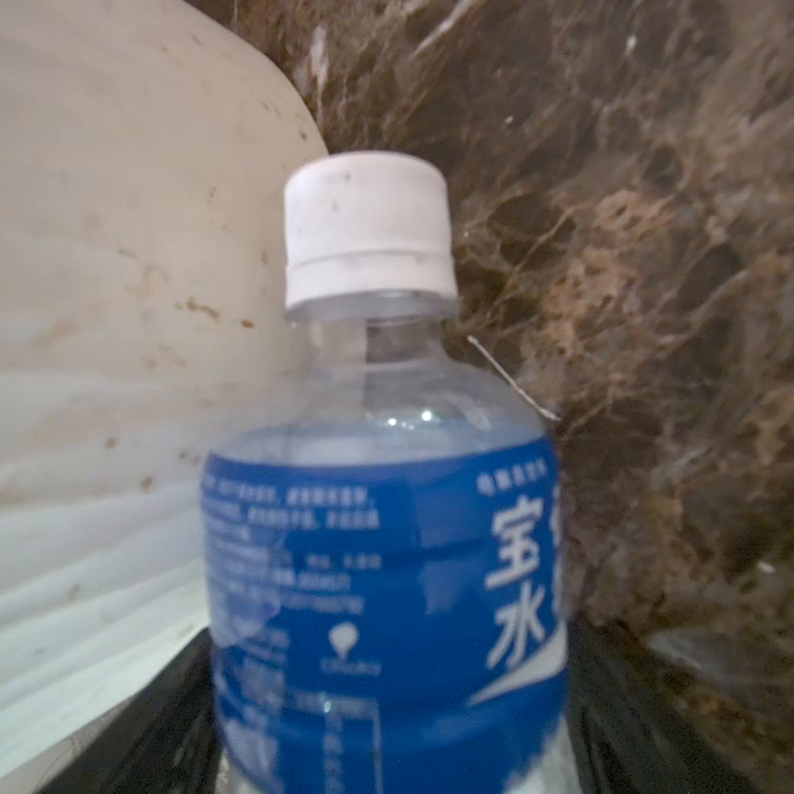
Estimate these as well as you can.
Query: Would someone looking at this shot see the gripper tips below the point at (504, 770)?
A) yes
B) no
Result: B) no
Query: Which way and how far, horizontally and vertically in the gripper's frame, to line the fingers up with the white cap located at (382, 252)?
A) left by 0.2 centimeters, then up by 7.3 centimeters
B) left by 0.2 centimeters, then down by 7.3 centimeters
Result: A) left by 0.2 centimeters, then up by 7.3 centimeters
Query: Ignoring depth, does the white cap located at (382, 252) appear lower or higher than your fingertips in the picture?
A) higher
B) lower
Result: A) higher
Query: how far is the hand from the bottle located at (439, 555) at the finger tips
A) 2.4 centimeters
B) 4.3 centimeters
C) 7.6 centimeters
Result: B) 4.3 centimeters
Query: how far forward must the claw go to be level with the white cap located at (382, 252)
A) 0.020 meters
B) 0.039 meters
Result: A) 0.020 meters
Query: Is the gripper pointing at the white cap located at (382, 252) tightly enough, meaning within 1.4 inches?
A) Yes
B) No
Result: B) No
